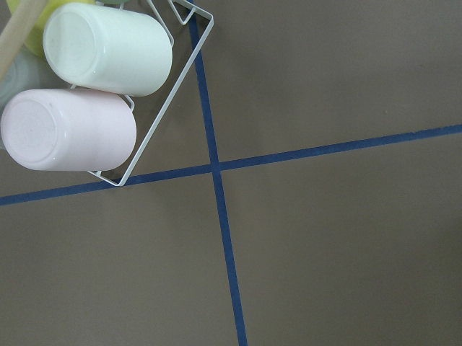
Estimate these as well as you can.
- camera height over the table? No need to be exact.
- 39 cm.
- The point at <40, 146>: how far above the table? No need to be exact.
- 16 cm.
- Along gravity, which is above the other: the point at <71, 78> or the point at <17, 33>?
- The point at <17, 33>.
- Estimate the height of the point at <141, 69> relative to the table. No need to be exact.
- 12 cm.
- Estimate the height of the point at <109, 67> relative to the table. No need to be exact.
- 15 cm.
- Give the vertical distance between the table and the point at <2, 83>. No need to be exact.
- 16 cm.
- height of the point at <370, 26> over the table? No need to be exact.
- 0 cm.
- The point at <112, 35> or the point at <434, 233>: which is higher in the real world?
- The point at <112, 35>.
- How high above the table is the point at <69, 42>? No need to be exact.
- 15 cm.
